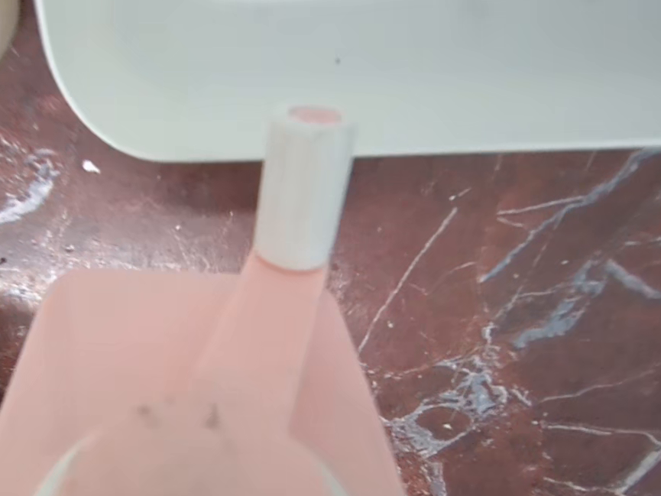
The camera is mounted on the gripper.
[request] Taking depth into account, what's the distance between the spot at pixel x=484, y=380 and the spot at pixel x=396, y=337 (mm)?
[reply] 40
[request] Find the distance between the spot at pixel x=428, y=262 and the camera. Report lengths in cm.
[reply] 19.5
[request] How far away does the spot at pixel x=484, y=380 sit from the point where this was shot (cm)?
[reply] 22.0
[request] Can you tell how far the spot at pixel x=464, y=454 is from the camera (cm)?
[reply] 23.6
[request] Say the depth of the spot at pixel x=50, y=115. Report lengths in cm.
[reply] 14.8
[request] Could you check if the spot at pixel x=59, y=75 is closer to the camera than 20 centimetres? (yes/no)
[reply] Yes.
